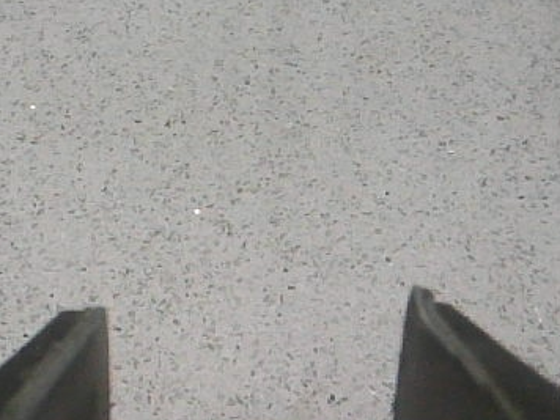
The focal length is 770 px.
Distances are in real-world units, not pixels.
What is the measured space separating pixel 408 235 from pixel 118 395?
129mm

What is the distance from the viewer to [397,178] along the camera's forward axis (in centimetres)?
33.3

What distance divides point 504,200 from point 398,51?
0.311 feet

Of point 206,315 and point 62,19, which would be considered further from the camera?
point 62,19

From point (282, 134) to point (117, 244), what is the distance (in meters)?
0.09

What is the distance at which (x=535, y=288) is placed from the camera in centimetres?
30.5

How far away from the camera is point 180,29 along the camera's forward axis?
0.38 metres

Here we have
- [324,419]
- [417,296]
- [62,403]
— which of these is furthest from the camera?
[324,419]

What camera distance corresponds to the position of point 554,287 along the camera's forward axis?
30.5 cm

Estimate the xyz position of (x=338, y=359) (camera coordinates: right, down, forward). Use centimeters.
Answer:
(2.2, 5.5, 28.7)

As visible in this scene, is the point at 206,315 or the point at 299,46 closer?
the point at 206,315

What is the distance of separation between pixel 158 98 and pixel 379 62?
0.11m

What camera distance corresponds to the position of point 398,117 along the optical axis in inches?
13.86

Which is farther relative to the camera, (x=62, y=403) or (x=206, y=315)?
(x=206, y=315)

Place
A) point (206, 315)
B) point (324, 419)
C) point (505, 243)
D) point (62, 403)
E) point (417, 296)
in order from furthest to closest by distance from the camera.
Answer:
point (505, 243), point (206, 315), point (324, 419), point (417, 296), point (62, 403)

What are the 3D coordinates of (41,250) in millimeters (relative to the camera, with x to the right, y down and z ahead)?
(-96, 16, 308)

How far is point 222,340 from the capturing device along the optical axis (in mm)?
289

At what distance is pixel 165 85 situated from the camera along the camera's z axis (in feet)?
1.18

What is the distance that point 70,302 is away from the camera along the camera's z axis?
0.971 feet

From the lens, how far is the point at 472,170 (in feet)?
1.10

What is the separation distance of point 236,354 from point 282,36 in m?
0.17

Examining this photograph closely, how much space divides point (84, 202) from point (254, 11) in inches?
5.41

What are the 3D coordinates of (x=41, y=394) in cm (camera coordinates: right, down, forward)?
(-2.8, 2.1, 9.0)
